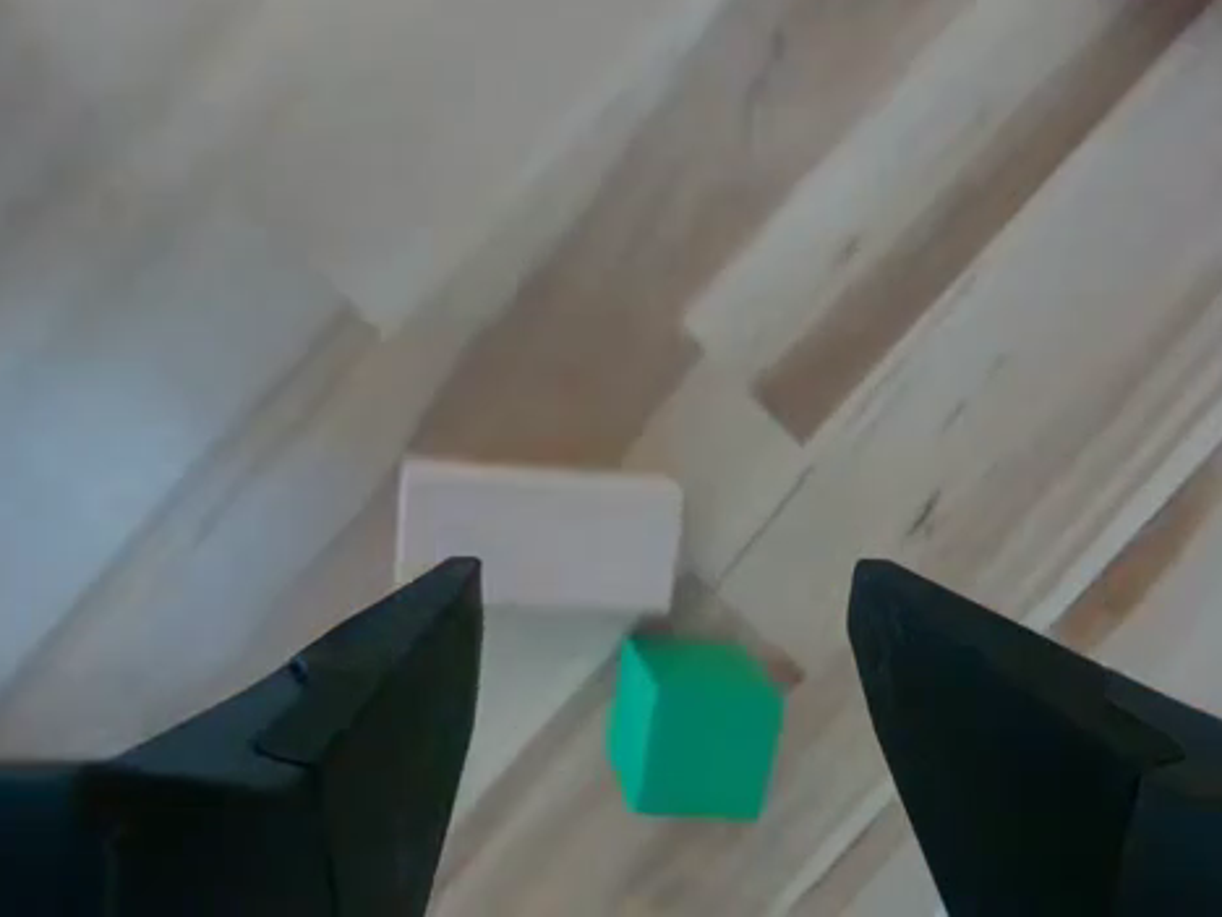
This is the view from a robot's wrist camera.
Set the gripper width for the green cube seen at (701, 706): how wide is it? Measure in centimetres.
3.8
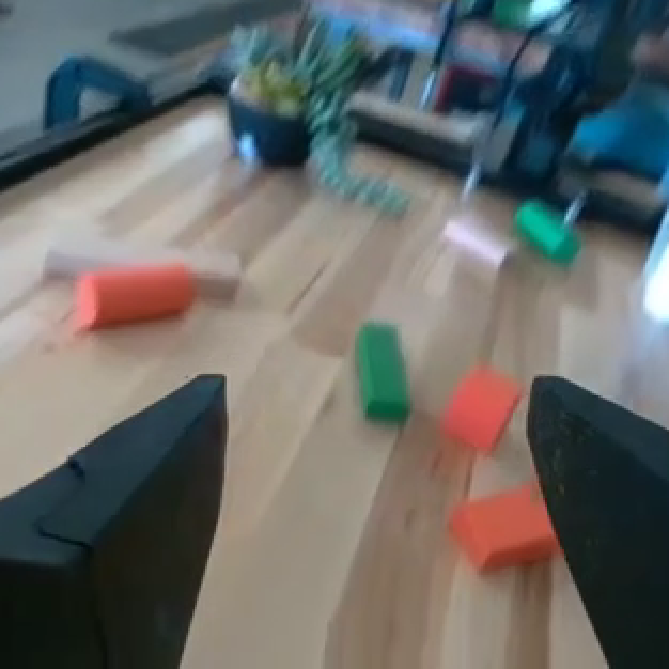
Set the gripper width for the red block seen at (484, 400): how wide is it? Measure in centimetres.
3.2
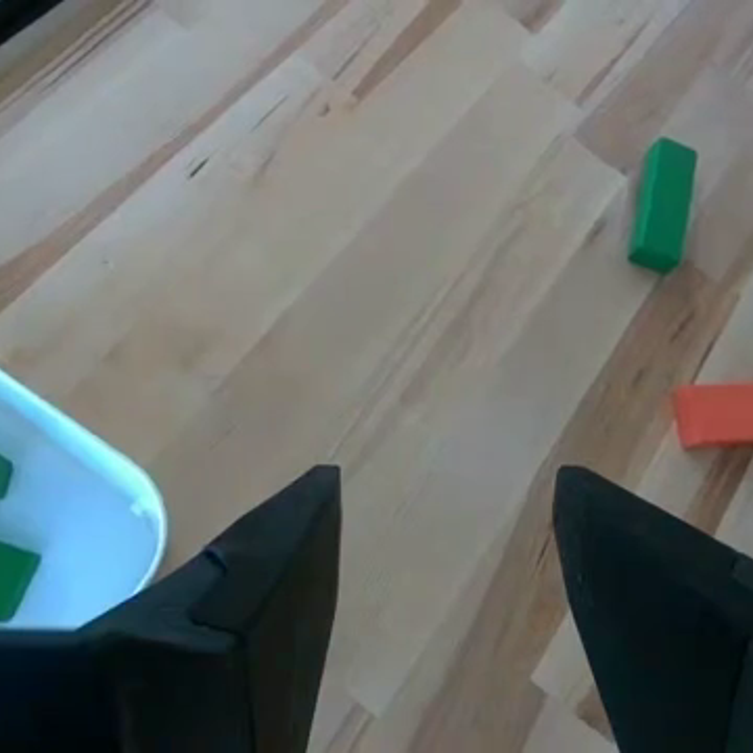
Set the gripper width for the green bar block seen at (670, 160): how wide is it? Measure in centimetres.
2.8
